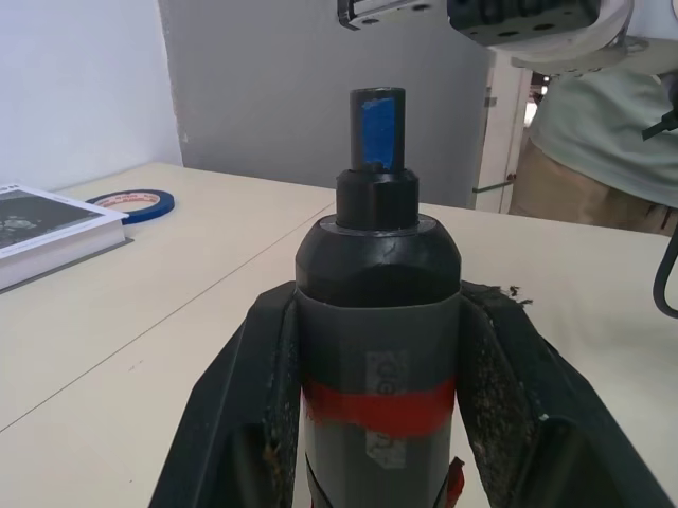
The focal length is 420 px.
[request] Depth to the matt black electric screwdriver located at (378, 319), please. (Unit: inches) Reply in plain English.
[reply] Looking through the camera, the matt black electric screwdriver located at (378, 319) is about 2.9 in away.
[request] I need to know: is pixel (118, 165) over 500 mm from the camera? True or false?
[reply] true
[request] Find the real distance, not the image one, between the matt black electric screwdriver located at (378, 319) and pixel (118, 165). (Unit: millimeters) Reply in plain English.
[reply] Straight-line distance, the matt black electric screwdriver located at (378, 319) to pixel (118, 165): 738 mm.
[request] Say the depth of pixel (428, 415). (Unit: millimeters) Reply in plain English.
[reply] The camera is separated from pixel (428, 415) by 80 mm.
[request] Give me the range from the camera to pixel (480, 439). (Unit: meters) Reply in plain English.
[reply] The z-distance from the camera to pixel (480, 439) is 0.073 m.
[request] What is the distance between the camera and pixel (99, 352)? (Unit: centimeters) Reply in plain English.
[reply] Pixel (99, 352) is at a depth of 27.7 cm.
